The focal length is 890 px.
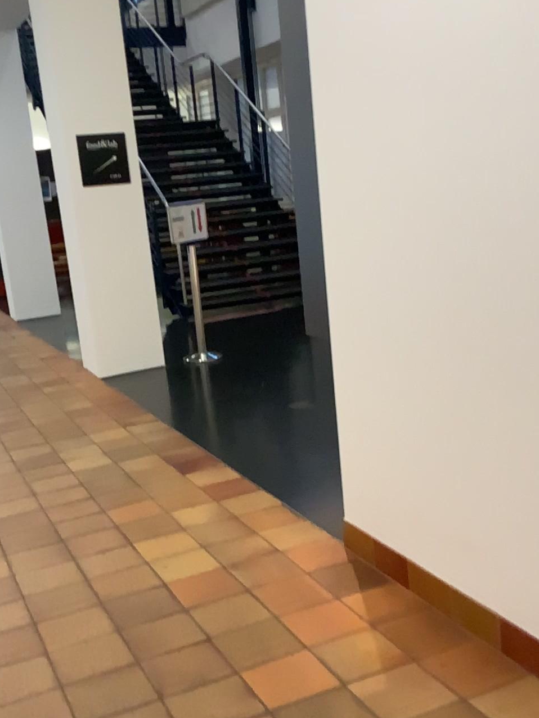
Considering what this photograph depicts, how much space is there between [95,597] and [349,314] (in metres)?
1.46

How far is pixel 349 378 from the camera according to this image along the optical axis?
336cm

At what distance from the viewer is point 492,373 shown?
8.42ft

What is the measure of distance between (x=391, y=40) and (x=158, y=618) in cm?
212

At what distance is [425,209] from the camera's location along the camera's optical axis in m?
2.74

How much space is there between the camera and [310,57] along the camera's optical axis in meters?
3.21

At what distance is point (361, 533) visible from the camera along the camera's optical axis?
11.5 feet

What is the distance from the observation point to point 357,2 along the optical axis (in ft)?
9.49

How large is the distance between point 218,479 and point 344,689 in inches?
84.5

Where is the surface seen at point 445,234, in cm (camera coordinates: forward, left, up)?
(266, -53, 37)

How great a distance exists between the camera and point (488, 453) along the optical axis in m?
2.65

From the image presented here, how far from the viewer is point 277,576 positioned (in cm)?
345

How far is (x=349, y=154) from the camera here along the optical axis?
10.2 feet

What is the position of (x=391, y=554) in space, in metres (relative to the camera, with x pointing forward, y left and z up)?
(3.36, -0.46, -0.75)

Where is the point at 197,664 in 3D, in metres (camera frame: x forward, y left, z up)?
(2.85, 0.23, -0.99)
